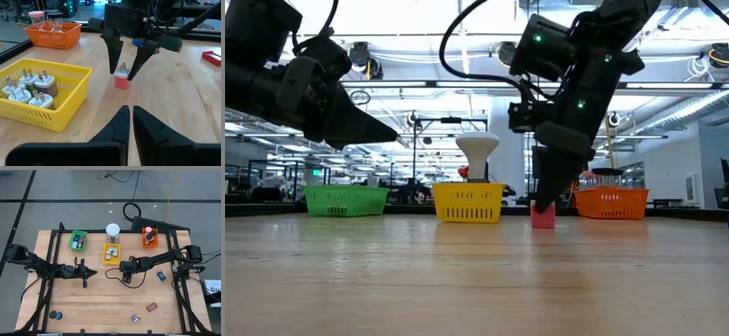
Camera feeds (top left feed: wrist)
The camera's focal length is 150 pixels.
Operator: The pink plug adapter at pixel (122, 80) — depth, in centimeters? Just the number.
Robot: 30.0
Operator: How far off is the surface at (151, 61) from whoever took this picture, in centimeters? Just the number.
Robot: 41.0
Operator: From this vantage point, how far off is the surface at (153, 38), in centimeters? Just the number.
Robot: 25.0
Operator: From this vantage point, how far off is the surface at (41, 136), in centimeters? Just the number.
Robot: 21.9
